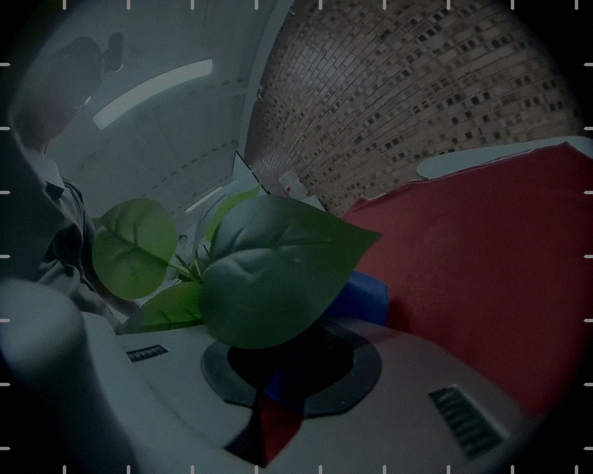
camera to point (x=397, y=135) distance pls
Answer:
Approx. 0.87 m
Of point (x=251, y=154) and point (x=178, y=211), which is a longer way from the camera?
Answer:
Point (x=178, y=211)
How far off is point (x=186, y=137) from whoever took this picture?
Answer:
Approx. 1.96 m
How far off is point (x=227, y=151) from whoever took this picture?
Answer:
Approx. 3.10 m
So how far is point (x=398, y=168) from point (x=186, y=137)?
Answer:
Approx. 3.42 m
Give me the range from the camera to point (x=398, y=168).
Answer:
Approx. 1.05 m
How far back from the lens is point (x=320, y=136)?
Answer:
Approx. 1.45 m
